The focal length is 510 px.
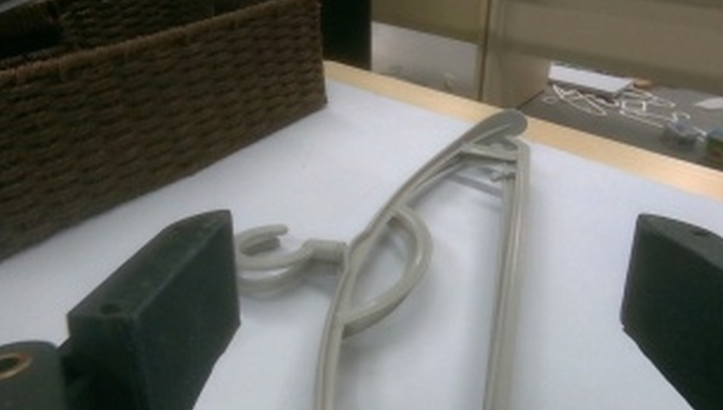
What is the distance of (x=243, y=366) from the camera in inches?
11.15

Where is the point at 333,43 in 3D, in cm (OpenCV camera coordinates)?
(-7.7, -45.3, 143.8)

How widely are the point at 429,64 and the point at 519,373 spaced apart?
2.085 meters

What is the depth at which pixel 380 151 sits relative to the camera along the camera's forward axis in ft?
1.586

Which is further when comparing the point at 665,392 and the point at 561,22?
the point at 561,22

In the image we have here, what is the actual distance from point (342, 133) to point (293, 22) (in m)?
0.117

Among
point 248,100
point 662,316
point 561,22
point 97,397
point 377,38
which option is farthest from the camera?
point 377,38

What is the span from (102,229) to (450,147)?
0.278m

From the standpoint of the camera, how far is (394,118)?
0.542m

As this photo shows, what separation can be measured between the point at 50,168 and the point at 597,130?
1964 mm

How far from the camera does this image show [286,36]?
19.63 inches

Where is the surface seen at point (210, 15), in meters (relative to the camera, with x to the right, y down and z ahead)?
(-0.181, -0.229, 0.623)

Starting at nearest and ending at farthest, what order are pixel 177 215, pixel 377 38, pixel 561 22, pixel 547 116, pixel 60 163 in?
pixel 60 163 < pixel 177 215 < pixel 561 22 < pixel 547 116 < pixel 377 38

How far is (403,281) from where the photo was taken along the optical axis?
0.296 m

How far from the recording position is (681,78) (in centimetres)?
144.8

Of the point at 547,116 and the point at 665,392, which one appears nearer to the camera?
the point at 665,392

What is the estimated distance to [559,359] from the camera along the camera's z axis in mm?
276

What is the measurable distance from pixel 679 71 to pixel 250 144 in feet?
4.705

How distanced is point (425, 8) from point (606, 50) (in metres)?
0.698

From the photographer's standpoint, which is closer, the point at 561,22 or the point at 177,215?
the point at 177,215

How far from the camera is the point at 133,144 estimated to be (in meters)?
0.409

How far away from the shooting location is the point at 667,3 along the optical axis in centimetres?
138.1

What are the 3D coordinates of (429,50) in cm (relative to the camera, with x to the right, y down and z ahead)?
(29.4, -66.0, 217.5)
